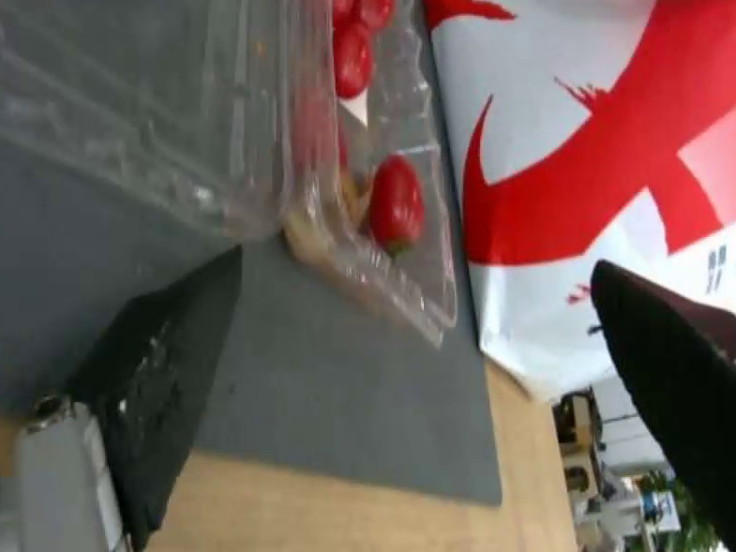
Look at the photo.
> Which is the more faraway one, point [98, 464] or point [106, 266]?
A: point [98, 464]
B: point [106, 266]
B
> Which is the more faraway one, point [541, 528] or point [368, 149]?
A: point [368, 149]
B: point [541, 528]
B
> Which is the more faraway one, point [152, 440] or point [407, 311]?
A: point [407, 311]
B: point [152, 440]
A
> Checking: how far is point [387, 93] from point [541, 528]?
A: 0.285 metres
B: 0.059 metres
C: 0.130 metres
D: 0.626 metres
A
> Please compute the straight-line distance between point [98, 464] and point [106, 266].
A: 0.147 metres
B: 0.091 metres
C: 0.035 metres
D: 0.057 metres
C
